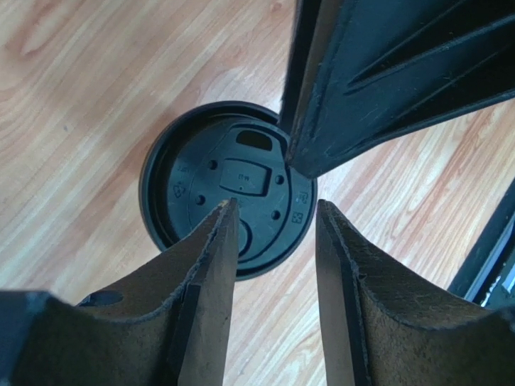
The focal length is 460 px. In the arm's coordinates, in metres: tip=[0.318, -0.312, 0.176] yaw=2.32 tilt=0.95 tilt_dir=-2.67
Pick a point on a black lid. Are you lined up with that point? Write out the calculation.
Black lid: at (214, 163)
Going straight down, the gripper lands at: (186, 187)
Gap right in the picture ≈ -0.005 m (measured in the arm's xy plane; from this camera angle, the point appears right of the landing spot)
Gap up in the picture ≈ 0.017 m
Picture right, in the arm's axes = (cos(yaw), sin(yaw)) = (cos(2.32), sin(2.32)) = (-0.681, 0.732)
Picture up, in the arm's axes = (-sin(yaw), cos(yaw)) = (-0.732, -0.681)
Move = gap right · picture right + gap up · picture up = -0.005 · (-0.681, 0.732) + 0.017 · (-0.732, -0.681) = (-0.009, -0.015) m
Target = tip + move = (0.318, -0.312) + (-0.009, -0.015) = (0.309, -0.327) m
Length of the move = √((-0.009)² + (-0.015)²) = 0.017 m
Lined up (within 0.02 m)? 0.017 < 0.02, so yes
